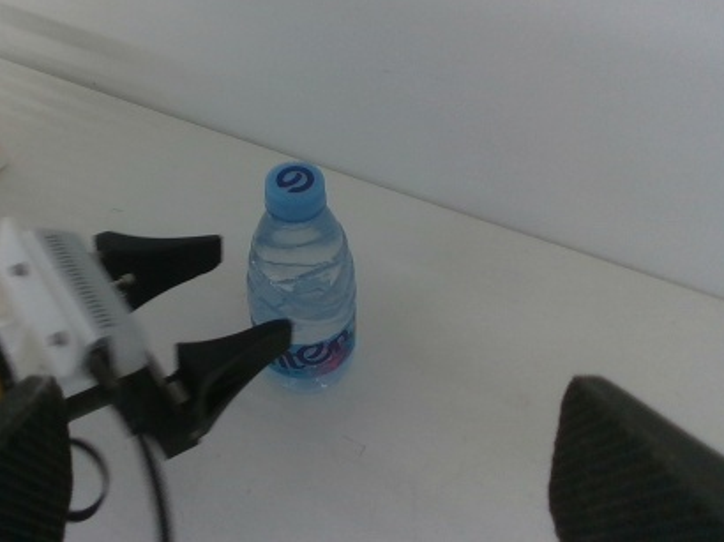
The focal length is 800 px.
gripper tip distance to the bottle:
310 mm
